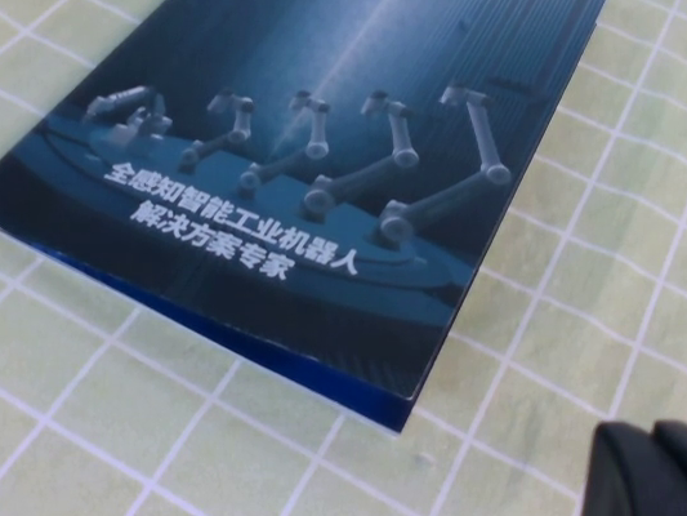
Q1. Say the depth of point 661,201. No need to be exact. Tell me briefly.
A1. From where the picture was taken, point 661,201 is about 40 cm away.

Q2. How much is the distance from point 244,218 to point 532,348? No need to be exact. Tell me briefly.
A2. Point 532,348 lies at a distance from point 244,218 of about 14 cm.

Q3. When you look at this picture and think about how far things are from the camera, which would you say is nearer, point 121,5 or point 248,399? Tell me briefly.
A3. In the depth comparison of point 121,5 and point 248,399, the closer one is point 248,399.

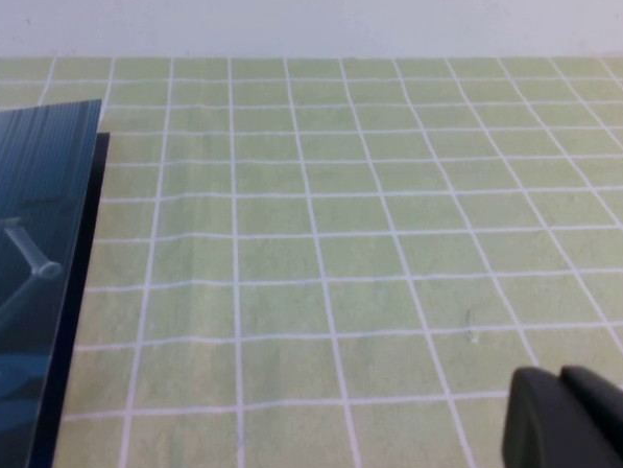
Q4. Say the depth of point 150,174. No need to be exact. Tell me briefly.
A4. From where the picture was taken, point 150,174 is about 42 cm away.

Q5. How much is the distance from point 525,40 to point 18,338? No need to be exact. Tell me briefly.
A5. Point 18,338 lies at a distance from point 525,40 of about 49 cm.

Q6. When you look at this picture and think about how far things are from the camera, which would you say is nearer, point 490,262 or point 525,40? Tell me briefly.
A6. In the depth comparison of point 490,262 and point 525,40, the closer one is point 490,262.

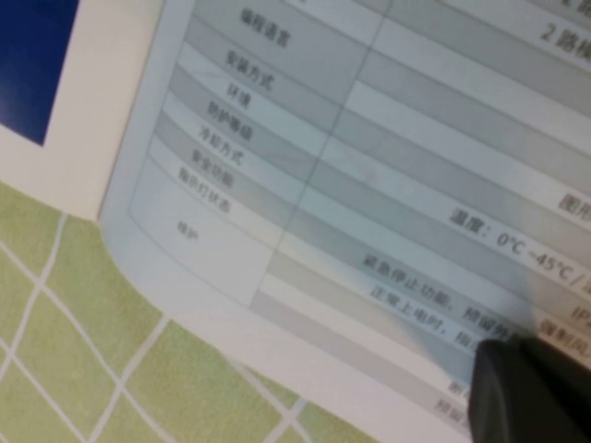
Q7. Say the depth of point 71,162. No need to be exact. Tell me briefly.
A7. From where the picture was taken, point 71,162 is about 17 cm away.

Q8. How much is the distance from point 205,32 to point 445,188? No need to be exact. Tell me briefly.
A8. Point 445,188 lies at a distance from point 205,32 of about 7 cm.

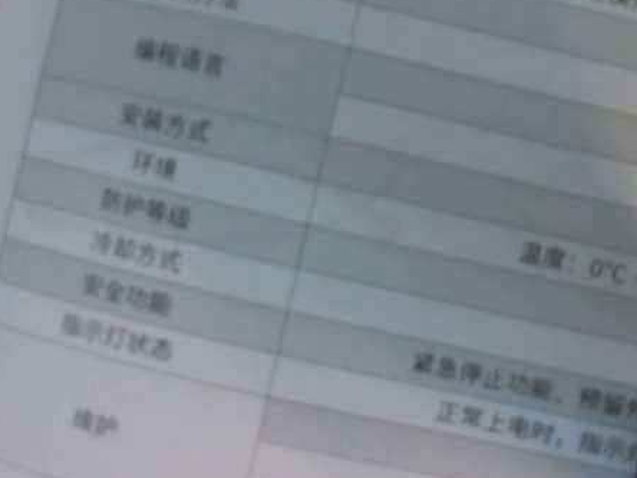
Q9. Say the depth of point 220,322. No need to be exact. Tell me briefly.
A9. From where the picture was taken, point 220,322 is about 12 cm away.

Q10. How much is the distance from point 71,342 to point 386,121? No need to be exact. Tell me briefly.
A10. Point 386,121 lies at a distance from point 71,342 of about 6 cm.

